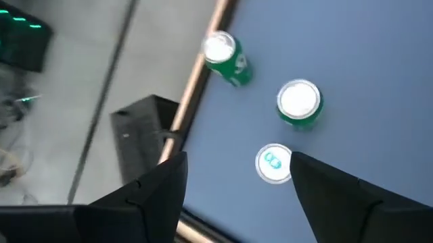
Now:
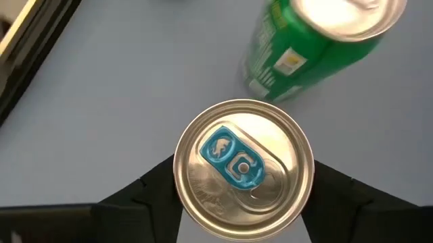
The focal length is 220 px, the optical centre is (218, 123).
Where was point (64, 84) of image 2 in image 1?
[195, 136]
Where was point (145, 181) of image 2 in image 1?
on the gripper
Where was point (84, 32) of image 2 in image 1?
[200, 110]
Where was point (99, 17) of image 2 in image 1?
[205, 102]
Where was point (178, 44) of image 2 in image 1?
[244, 108]
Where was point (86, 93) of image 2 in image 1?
[205, 139]
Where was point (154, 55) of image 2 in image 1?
[233, 116]
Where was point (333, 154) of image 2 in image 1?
[340, 158]
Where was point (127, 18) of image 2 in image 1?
[218, 100]
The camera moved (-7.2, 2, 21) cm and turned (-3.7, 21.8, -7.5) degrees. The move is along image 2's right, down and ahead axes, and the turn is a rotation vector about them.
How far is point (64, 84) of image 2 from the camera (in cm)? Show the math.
Same point in image 1: (195, 136)
Lens distortion: small
Corrected for the turn = (195, 136) rotated by (3.7, -21.8, 7.5) degrees = (102, 113)
Shift in x = 102 - 64 = 38 px
Pixels from centre = 102 - 218 = -116 px
Depth = (focal length × move right - pixels from centre × move ahead) / shift = (220 × (-7.2) - (-116) × 21) / 38 = (-1584 - (-2436)) / 38 = 852 / 38 = 22.4 cm
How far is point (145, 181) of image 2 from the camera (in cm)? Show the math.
Same point in image 1: it moves with the camera, so can't triangulate
Depth by eye ≈ 7.2 cm
